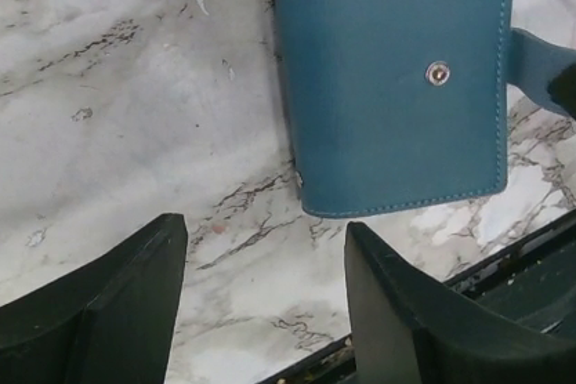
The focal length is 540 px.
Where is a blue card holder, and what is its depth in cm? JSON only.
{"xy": [397, 39], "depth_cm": 17.8}
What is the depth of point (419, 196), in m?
0.207
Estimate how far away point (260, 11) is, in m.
0.184
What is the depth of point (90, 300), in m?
0.086
